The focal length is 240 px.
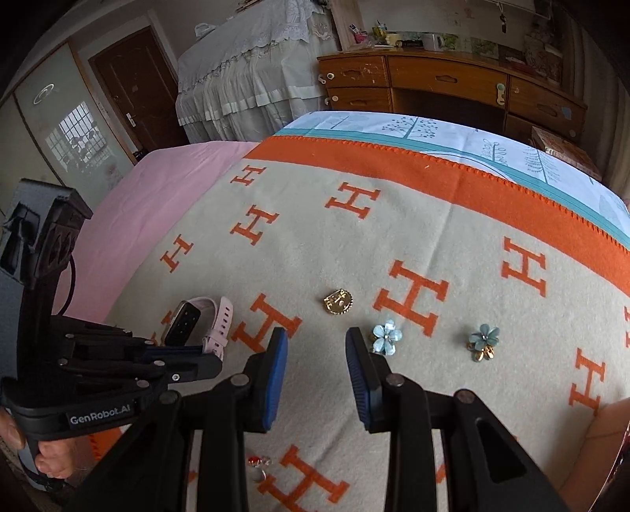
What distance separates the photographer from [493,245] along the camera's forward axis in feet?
0.519

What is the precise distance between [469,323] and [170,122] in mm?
3284

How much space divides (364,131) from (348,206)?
18.0 centimetres

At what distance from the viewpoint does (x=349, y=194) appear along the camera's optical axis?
23.2 cm

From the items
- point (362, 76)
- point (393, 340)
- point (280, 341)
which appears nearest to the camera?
point (280, 341)

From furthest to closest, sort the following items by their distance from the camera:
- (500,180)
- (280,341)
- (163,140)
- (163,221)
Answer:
(163,140)
(163,221)
(500,180)
(280,341)

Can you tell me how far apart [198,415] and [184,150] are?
1259mm

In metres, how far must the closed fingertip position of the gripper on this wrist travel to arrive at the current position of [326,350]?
0.028

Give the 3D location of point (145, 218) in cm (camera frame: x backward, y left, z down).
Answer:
(-65.4, 57.8, -18.0)

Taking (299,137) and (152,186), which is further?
(152,186)

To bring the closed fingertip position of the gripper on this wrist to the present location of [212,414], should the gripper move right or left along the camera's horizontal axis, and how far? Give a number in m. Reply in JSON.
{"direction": "left", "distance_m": 0.032}

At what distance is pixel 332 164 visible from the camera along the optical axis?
27.3 centimetres

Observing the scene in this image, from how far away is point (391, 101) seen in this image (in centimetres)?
82.2

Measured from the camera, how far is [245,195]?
285 mm

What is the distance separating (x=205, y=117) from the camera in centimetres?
135.6

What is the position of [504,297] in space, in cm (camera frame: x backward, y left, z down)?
(-13.4, -13.6, 1.8)

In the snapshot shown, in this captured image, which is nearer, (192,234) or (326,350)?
(326,350)

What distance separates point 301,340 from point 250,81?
4.715 ft

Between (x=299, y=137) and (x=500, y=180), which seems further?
(x=299, y=137)

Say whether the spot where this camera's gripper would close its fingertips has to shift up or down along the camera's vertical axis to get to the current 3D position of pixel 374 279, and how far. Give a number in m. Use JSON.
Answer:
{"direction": "up", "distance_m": 0.030}

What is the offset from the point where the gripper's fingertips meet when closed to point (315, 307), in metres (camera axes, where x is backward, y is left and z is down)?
(-0.042, 0.001, -0.011)

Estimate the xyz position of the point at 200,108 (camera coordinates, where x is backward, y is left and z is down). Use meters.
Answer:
(-1.377, 0.887, -1.254)

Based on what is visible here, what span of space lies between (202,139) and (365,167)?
208.6cm

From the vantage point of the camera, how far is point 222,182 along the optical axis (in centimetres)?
32.7

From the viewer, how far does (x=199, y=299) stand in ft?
0.628

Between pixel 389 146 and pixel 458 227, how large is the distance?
15.5 cm

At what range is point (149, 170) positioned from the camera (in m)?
1.021
